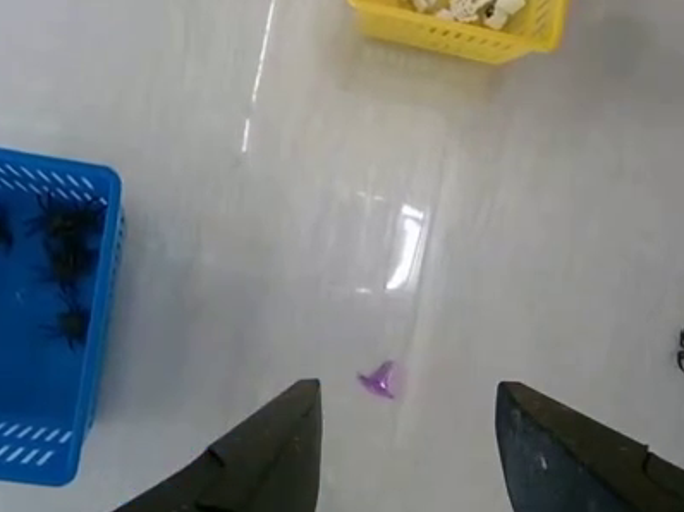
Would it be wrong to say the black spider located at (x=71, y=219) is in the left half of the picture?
No.
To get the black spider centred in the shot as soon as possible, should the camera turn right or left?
Left.
